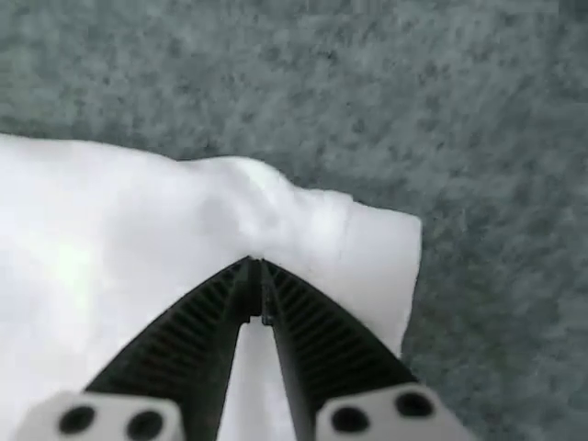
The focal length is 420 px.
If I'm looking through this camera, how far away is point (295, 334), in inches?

3.9

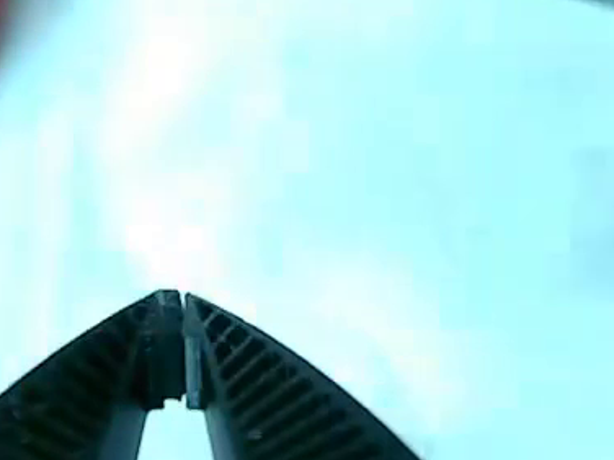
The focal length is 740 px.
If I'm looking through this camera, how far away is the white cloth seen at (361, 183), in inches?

7.4

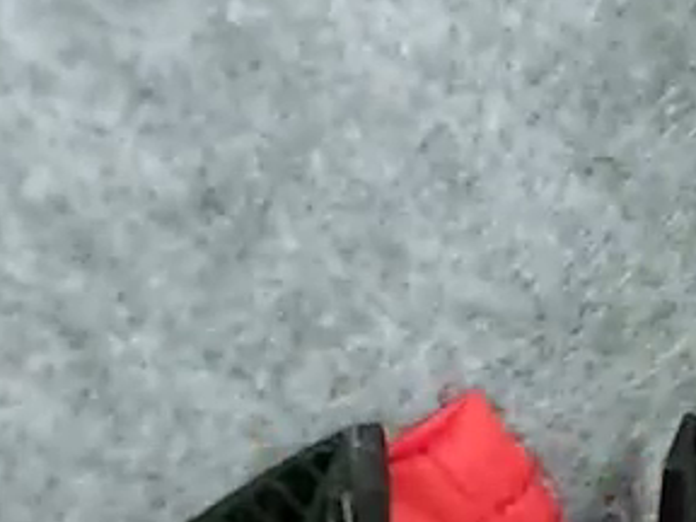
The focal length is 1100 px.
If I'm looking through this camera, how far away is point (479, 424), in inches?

4.8

